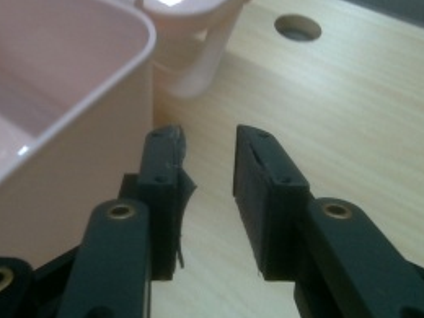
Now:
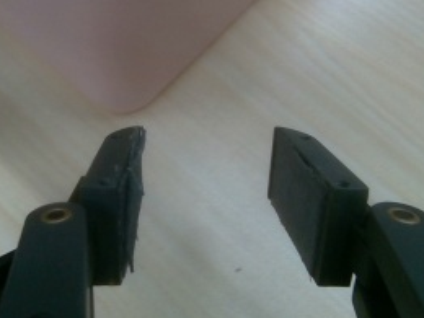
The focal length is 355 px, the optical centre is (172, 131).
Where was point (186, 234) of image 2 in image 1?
out of view
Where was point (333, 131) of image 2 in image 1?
out of view
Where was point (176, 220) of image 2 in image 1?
out of view
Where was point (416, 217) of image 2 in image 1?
on the gripper
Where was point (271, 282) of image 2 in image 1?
out of view
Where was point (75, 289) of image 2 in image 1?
on the gripper
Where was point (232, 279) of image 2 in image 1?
out of view
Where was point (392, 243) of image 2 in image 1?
on the gripper
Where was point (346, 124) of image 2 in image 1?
out of view
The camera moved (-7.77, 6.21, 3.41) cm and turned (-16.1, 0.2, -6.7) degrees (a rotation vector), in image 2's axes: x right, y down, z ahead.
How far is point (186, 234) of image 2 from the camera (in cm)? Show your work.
In image 1: out of view, so can't triangulate
Estimated depth ≈ 15.8 cm
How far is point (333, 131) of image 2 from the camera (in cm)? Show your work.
In image 1: out of view, so can't triangulate
Estimated depth ≈ 18.4 cm
